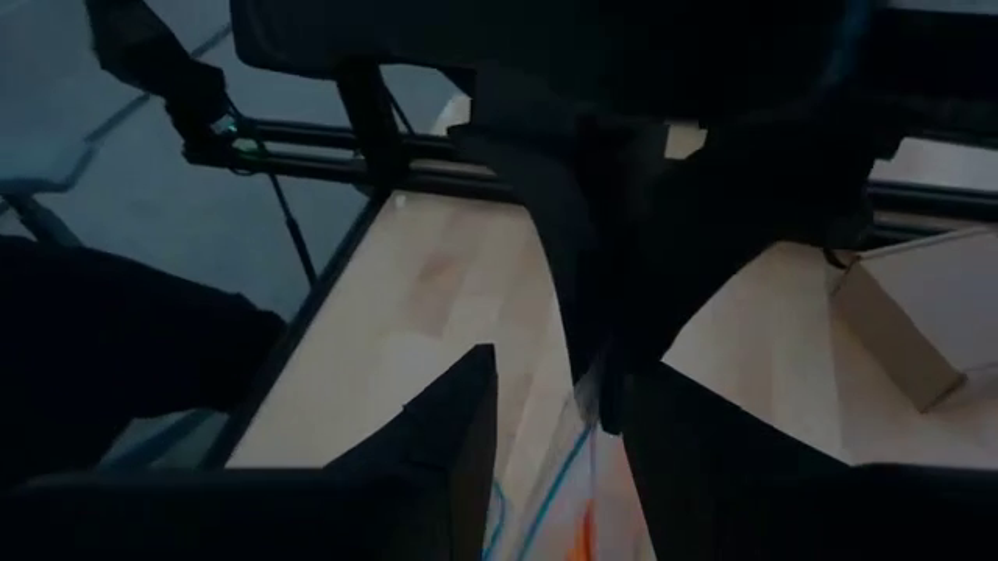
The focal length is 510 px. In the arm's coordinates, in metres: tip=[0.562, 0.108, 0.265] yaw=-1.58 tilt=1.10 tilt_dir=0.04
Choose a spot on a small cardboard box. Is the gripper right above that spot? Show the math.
Small cardboard box: at (916, 293)
Spot straight below the gripper: below the picture
Offset right in the picture ≈ 0.256 m
Offset up in the picture ≈ 0.169 m
Picture right, in the arm's axes = (cos(yaw), sin(yaw)) = (cos(-1.58), sin(-1.58)) = (-0.009, -1.000)
Picture up, in the arm's axes = (-sin(yaw), cos(yaw)) = (1.000, -0.009)
Move = offset right × picture right + offset up × picture up = 0.256 × (-0.009, -1.000) + 0.169 × (1.000, -0.009) = (0.167, -0.258) m
Target = tip + move = (0.562, 0.108) + (0.167, -0.258) = (0.729, -0.150) m
Distance to move = √(0.167² + (-0.258)²) = 0.307 m
Lined up (within 0.02 m)? 0.307 ≥ 0.02, so no
